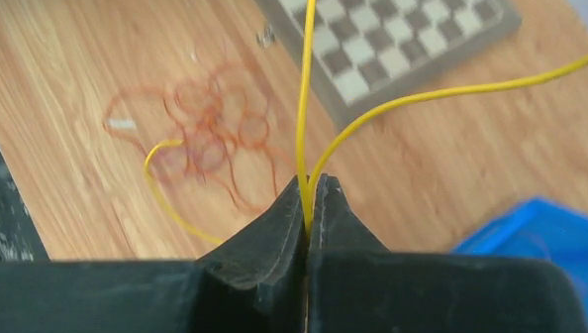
Q: Work out how far pixel (175,144) is from pixel (442,209). In centimetres, please. Tell me briefly.
A: About 30.2 cm apart.
Q: For this image, determine the depth of pixel (464,166). In centimetres, please. Tell me briefly.
A: Maybe 48.6 cm.
Q: I'd like to know the distance between pixel (521,121) and pixel (234,290). In centimetres, please. Tell me briefly.
A: Somewhere around 54.8 cm.
